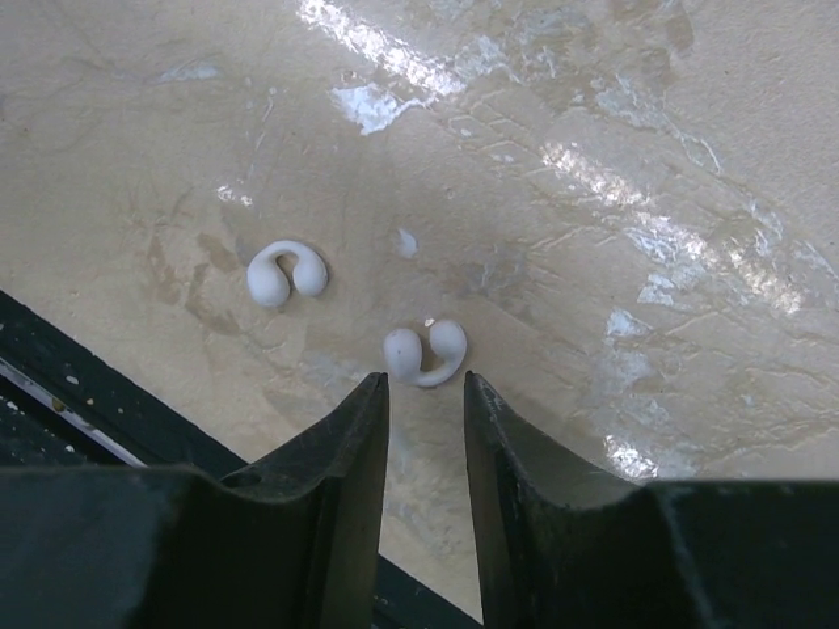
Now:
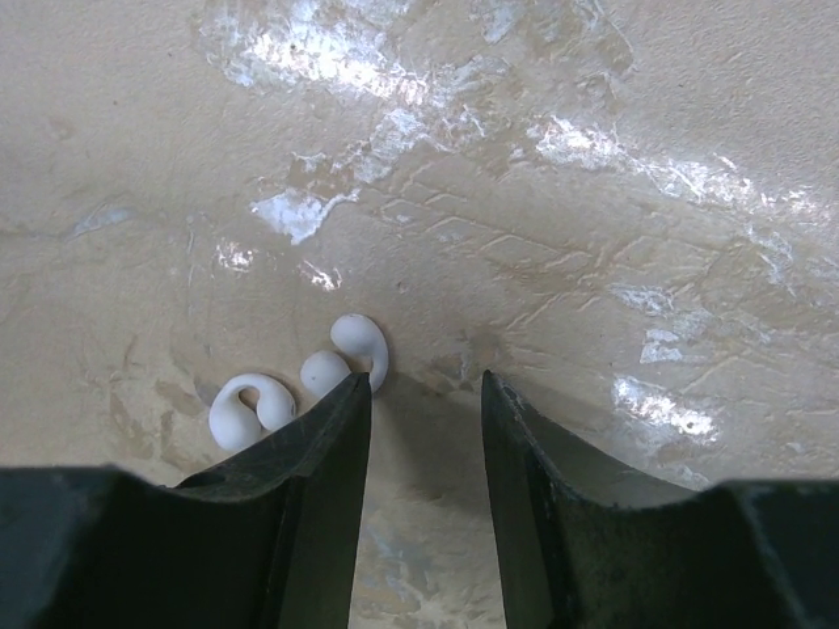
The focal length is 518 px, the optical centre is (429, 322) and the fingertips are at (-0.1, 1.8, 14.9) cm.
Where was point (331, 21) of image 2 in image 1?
out of view
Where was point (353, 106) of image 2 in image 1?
[447, 25]
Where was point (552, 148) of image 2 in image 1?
[608, 101]
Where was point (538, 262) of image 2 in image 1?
[572, 196]
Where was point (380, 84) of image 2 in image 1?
[477, 11]
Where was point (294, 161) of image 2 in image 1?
[382, 61]
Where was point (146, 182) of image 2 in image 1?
[240, 49]
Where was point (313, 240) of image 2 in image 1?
[381, 134]
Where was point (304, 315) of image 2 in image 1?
[356, 199]
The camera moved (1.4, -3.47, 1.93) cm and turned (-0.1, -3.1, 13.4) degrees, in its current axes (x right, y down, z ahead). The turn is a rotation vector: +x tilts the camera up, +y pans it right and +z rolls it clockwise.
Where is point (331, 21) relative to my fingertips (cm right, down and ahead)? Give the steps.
Match in image 1: out of view, so can't triangulate
Estimated depth ≈ 14.3 cm
Right of the camera = (x - centre x) · depth / focal length = (331 - 429) · 14.3 / 518 = -2.7 cm
Down from the camera = (y - centre y) · depth / focal length = (21 - 322) · 14.3 / 518 = -8.3 cm
From the fingertips = (right, down, depth) - fingertips = (-2.7, -8.3, 14.3) - (-0.1, 1.8, 14.9) = (-2.6, -10.1, -0.6) cm
Between the fingers? no
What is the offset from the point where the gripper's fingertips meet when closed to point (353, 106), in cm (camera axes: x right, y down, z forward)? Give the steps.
Match in image 1: (447, 25)
Lens distortion: small
Corrected for the turn = (447, 25) rotated by (0.1, 3.1, -13.4) degrees = (405, 25)
Shift in y = 25 - 106 = -81 px
Pixels from centre = 25 - 322 = -297 px
Depth = (focal length · move down - pixels from centre · move ahead) / shift = (518 · (-3.47) - (-297) · 1.93) / (-81) = (-1797.46 - (-573.21)) / (-81) = -1224.25 / (-81) = 15.1 cm
Right of the camera = (x - centre x) · depth / focal length = (353 - 429) · 15.1 / 518 = -2.2 cm
Down from the camera = (y - centre y) · depth / focal length = (106 - 322) · 15.1 / 518 = -6.3 cm
From the fingertips = (right, down, depth) - fingertips = (-2.2, -6.3, 15.1) - (-0.1, 1.8, 14.9) = (-2.1, -8.1, 0.2) cm
Between the fingers? no
